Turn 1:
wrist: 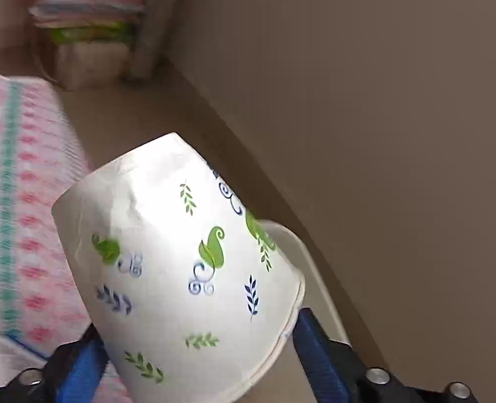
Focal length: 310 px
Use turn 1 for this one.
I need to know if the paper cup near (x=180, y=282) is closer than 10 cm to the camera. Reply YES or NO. YES
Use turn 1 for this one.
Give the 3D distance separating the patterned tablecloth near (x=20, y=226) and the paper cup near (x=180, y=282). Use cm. 24.4
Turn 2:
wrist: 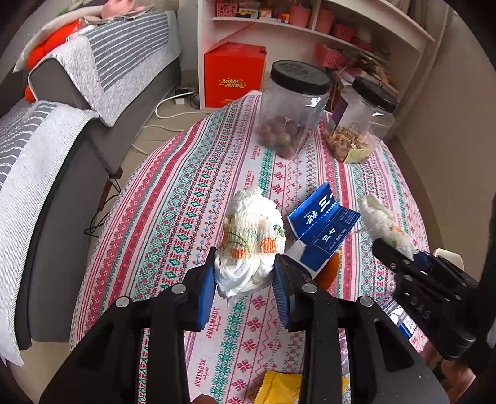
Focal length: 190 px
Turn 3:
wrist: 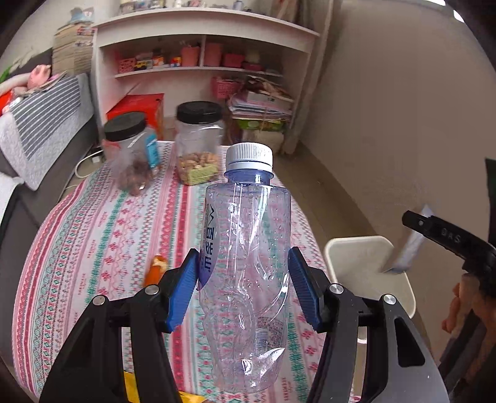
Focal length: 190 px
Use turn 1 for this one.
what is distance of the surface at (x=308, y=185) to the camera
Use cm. 64.8
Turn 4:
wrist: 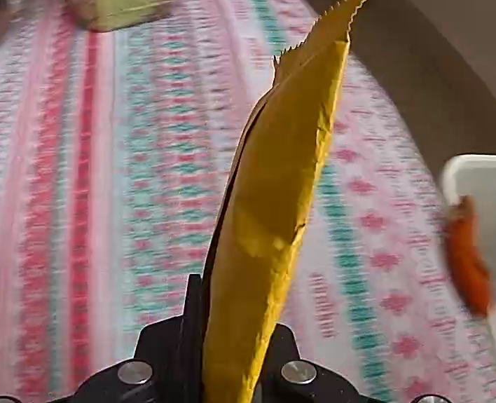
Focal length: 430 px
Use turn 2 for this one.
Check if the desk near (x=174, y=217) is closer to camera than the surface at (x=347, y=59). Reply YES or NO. YES
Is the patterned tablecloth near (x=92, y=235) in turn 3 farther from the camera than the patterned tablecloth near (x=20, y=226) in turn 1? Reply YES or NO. YES
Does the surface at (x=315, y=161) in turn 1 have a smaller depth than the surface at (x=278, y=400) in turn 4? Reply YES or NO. NO
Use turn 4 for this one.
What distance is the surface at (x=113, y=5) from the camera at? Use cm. 33.4
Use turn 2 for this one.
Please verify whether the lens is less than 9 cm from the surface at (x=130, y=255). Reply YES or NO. NO
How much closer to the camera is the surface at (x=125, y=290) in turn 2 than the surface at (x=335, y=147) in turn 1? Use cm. 38.4
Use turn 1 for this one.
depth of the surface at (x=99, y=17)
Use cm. 68.3
